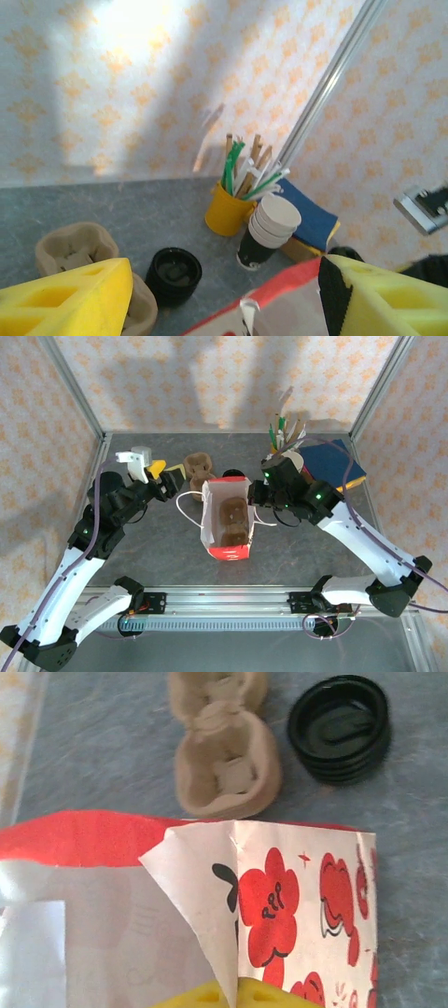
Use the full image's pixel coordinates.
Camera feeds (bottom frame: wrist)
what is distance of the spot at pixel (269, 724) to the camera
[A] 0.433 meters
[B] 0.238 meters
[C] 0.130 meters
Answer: A
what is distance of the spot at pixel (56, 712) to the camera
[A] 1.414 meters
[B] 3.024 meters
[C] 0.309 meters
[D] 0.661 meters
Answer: D
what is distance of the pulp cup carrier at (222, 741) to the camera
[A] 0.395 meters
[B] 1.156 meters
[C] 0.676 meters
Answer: A
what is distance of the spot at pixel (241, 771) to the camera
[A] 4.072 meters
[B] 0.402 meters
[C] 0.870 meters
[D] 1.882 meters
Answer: B
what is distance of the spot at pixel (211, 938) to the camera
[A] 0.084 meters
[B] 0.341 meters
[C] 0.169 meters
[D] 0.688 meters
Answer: A
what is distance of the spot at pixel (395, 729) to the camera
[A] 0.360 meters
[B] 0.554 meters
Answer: A
